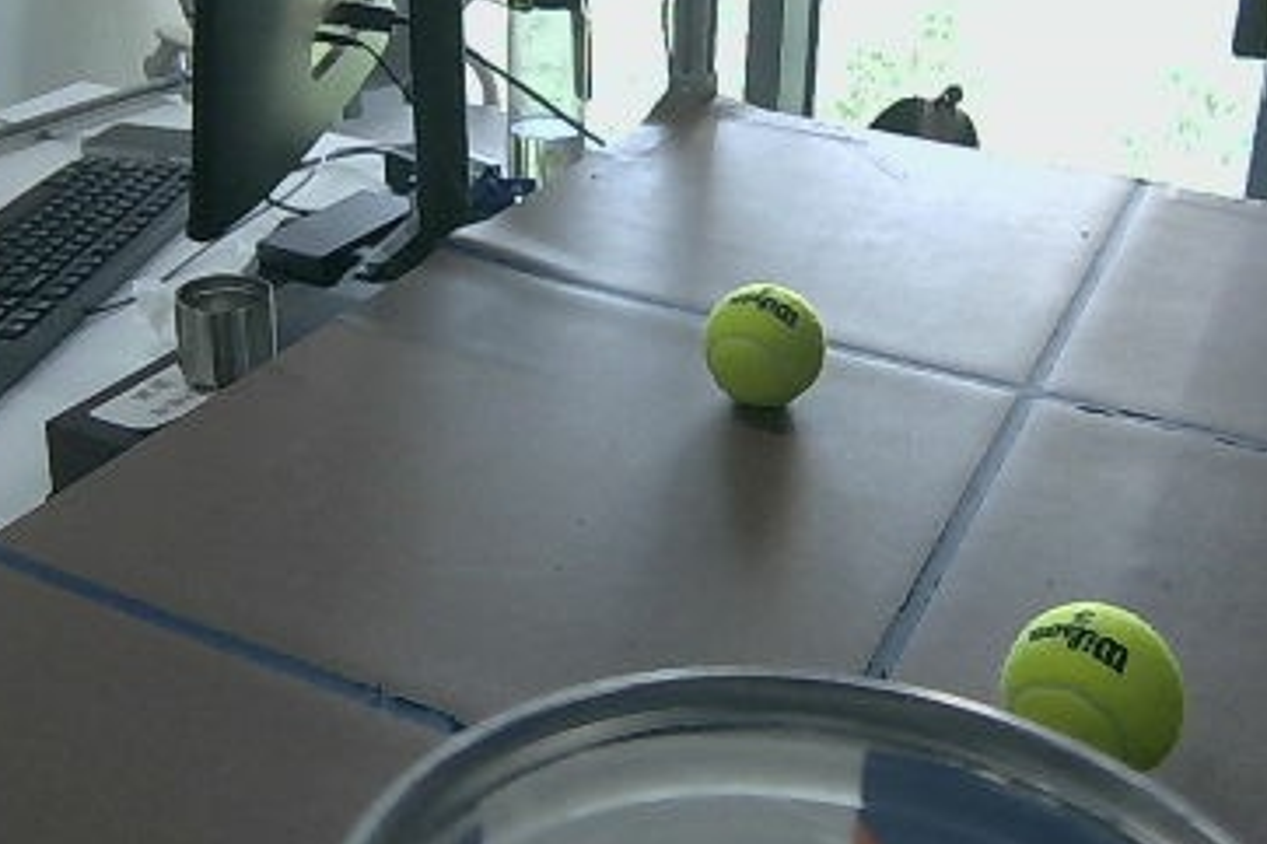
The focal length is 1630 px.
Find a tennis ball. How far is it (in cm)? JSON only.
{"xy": [1093, 677], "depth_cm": 59.9}
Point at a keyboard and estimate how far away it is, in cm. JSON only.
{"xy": [15, 285], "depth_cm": 120.4}
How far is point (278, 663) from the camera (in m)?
0.674
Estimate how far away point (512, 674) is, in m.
0.675
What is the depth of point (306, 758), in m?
0.622
